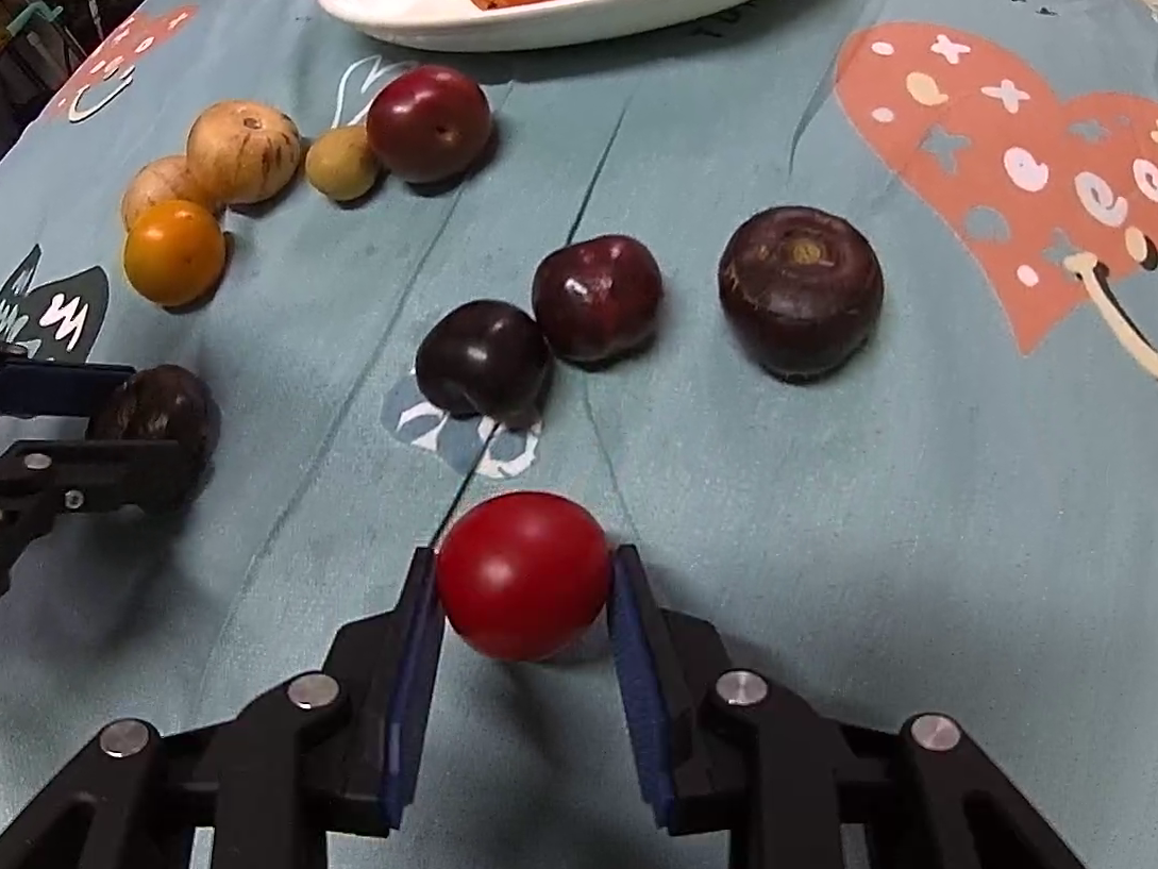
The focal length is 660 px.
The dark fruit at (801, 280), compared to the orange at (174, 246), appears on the right side in the image.
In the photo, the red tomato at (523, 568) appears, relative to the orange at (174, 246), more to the right.
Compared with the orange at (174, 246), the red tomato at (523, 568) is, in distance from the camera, closer.
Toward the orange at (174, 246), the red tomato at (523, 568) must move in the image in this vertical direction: up.
